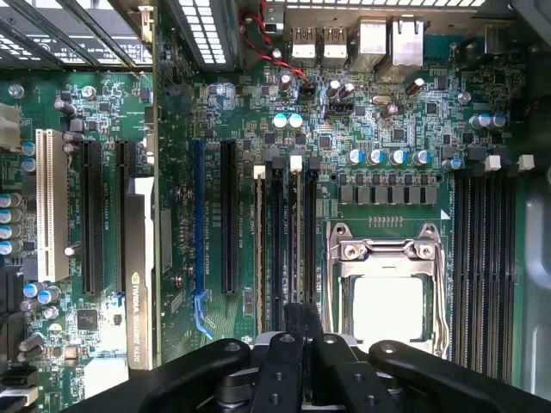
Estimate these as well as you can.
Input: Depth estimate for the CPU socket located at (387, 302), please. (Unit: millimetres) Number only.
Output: 203
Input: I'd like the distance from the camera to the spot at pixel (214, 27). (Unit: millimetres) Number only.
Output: 151
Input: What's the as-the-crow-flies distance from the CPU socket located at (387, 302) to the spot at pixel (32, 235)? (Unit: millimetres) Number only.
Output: 217
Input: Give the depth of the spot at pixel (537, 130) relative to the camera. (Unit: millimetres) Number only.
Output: 203
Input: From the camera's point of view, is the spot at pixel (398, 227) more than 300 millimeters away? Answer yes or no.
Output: no
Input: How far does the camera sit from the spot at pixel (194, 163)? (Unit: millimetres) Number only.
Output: 201
